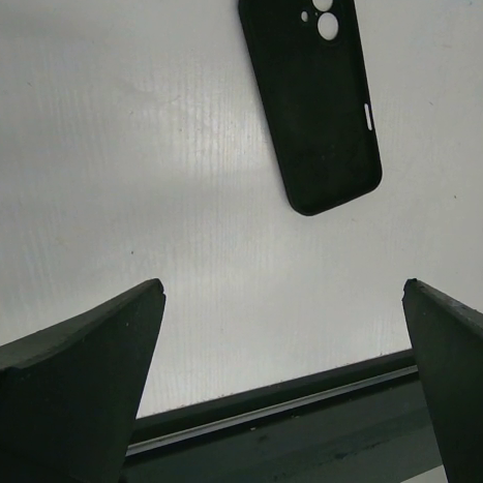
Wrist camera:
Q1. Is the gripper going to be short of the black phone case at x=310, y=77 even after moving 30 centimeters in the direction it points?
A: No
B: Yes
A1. A

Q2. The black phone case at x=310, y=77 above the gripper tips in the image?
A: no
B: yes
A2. B

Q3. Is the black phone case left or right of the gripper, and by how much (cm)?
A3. Right 1.7 centimeters.

